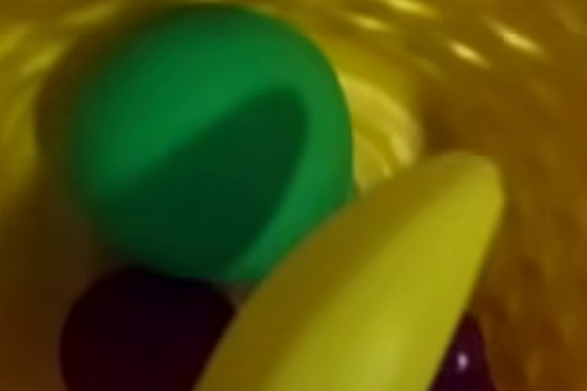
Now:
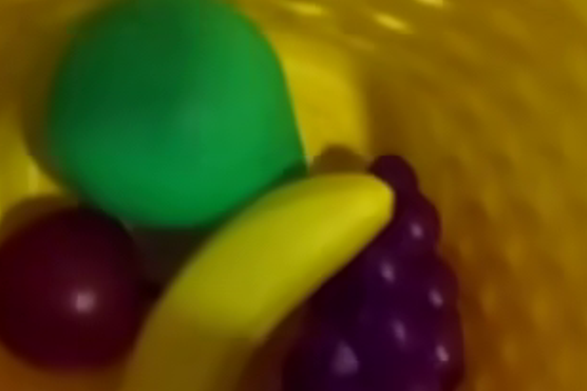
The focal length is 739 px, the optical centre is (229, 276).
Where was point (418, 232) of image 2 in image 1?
moved
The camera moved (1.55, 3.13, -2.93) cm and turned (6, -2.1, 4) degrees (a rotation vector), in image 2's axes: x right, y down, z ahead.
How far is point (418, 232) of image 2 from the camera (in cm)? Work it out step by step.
Match in image 1: it moved, so can't triangulate
Depth ~ 20.1 cm
